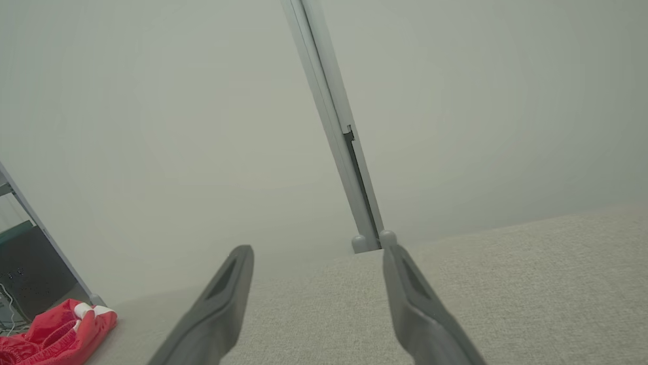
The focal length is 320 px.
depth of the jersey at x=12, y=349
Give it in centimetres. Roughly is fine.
Approximately 38 cm.
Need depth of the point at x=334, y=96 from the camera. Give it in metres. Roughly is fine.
Approximately 0.72 m.
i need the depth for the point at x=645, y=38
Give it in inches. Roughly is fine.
Approximately 23 in.
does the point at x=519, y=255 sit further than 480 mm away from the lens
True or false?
False.
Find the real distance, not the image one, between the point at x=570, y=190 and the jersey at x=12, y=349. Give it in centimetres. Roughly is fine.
Approximately 100 cm.
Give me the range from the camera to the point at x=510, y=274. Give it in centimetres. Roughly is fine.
Approximately 31 cm.
